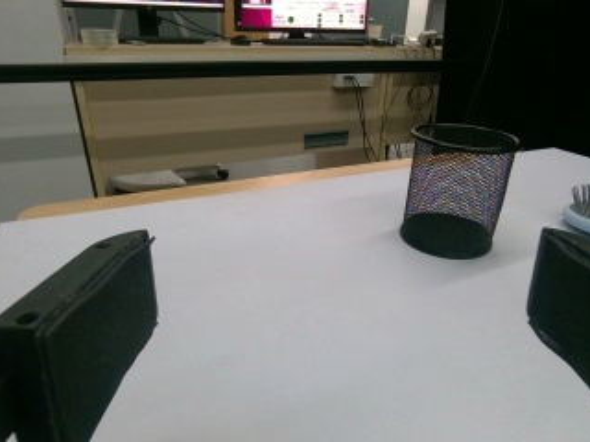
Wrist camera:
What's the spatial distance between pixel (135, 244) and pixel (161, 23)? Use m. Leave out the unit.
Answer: 1.93
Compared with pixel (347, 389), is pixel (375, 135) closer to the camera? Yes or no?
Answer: No
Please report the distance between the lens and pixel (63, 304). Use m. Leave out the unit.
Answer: 0.06
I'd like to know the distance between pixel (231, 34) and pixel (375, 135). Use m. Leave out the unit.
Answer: 0.75
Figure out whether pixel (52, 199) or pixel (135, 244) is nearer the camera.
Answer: pixel (135, 244)
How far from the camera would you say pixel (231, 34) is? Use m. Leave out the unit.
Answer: 1.70
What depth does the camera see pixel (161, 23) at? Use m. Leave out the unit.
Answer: 1.72
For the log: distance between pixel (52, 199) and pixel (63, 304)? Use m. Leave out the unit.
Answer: 1.47
